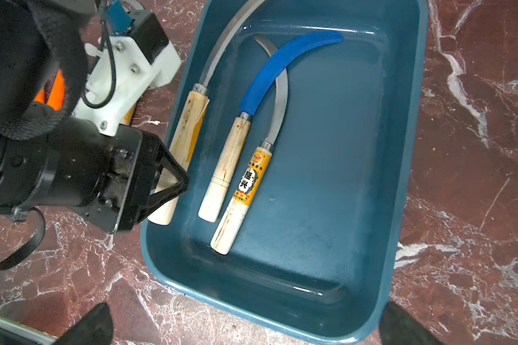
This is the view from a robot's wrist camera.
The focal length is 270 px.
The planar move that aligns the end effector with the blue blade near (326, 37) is 4.2 in right and 2.7 in up.
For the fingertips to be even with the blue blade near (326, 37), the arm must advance 12.8 in.
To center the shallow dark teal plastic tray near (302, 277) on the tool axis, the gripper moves 2.6 in right and 6.2 in down.
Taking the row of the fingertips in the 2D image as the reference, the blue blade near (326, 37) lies above it.
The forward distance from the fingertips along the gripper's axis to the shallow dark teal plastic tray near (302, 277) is 6.2 in.
